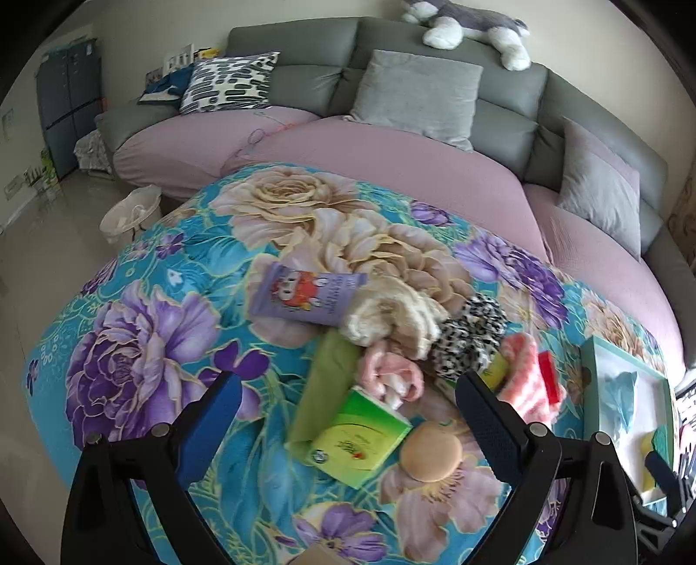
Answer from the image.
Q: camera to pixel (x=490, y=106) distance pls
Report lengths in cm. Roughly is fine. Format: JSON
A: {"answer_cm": 67}
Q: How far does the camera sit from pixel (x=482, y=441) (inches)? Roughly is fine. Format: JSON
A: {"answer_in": 3}
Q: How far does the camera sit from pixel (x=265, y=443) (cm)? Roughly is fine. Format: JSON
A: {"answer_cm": 18}
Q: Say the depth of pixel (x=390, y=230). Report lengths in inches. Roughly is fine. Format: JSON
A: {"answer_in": 14}
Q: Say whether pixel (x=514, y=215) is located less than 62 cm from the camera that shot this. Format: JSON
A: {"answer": true}
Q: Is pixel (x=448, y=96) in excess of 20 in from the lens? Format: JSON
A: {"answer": true}
